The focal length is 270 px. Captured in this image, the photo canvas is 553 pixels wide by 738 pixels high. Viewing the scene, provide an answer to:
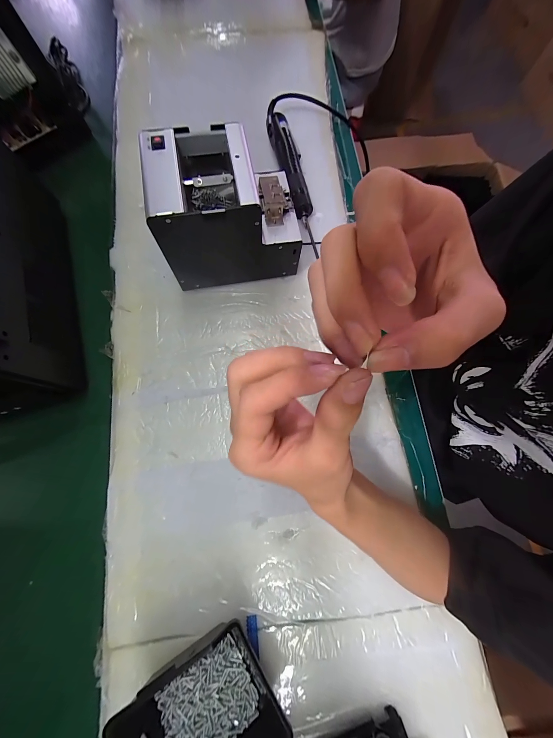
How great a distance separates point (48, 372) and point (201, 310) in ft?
0.67

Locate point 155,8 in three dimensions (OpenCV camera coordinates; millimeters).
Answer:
(-268, -797, 590)

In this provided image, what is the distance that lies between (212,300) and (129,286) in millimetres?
131

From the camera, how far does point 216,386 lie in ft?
1.26

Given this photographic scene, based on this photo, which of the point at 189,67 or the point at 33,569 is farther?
the point at 33,569

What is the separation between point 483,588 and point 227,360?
35.7 centimetres

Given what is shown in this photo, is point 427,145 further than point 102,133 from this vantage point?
Yes

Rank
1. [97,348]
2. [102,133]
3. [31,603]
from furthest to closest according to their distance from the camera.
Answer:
[31,603]
[102,133]
[97,348]

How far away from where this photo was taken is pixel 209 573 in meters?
0.32

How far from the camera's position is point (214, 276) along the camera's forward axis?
1.293 ft

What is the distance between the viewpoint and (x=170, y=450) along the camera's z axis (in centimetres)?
35.9

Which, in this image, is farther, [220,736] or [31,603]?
[31,603]

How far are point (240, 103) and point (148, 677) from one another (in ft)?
3.39

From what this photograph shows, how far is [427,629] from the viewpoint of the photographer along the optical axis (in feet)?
1.02

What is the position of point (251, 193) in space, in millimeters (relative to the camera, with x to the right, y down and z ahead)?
(-27, -193, 294)

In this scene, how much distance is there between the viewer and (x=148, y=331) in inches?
15.76

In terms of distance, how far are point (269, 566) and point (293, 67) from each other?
87.8 cm

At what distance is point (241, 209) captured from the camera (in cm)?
29.1

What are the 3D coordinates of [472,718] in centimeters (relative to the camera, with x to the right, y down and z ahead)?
(21.5, 38.3, 29.3)

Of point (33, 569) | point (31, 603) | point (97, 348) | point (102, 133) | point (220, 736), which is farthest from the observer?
point (33, 569)

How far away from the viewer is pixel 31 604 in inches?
23.31

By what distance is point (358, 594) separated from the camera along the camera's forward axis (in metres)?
0.32

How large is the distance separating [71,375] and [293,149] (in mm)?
496
